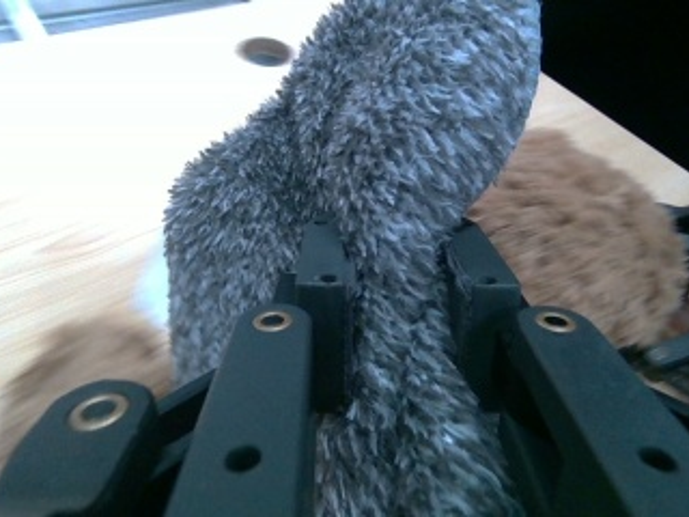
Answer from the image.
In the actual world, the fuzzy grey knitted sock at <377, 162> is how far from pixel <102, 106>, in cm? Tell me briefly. The straight-line distance between the fuzzy grey knitted sock at <377, 162> and pixel <102, 106> is 32.3cm.
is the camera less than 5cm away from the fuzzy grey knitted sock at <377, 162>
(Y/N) N
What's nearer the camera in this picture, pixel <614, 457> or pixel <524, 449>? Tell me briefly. Of pixel <524, 449> and pixel <614, 457>, the one nearer the lens is pixel <614, 457>.
